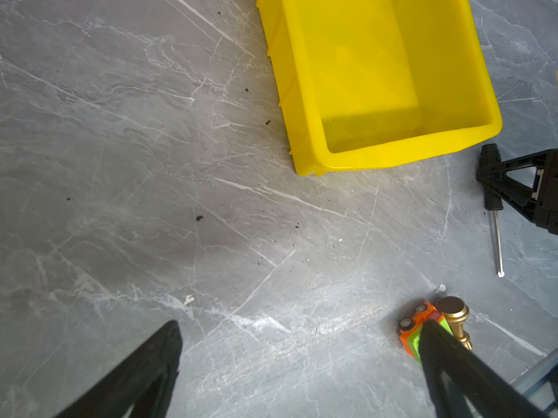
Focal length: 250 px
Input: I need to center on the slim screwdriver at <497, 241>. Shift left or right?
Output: right
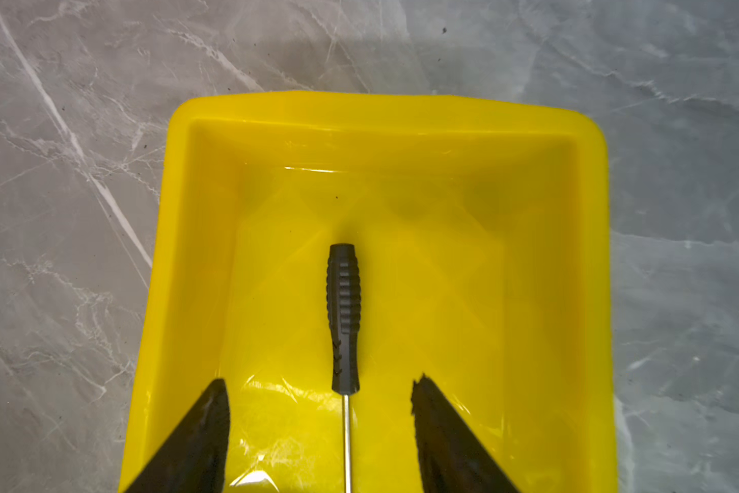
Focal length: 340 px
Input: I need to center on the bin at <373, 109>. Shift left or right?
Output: right
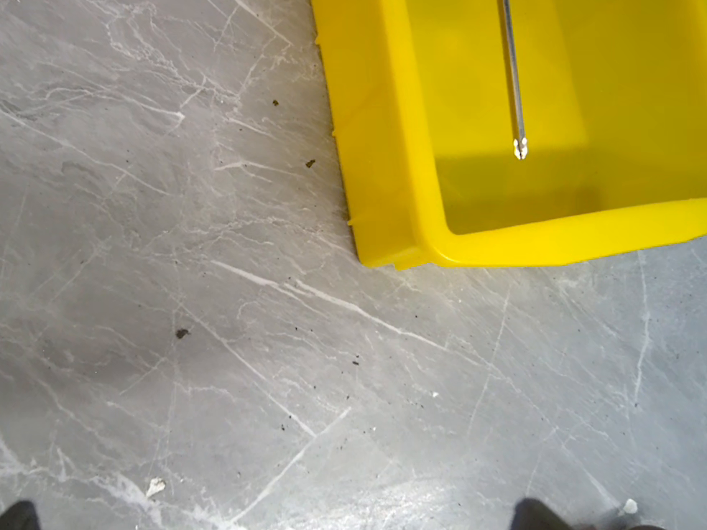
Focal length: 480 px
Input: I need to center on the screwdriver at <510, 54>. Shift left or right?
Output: right
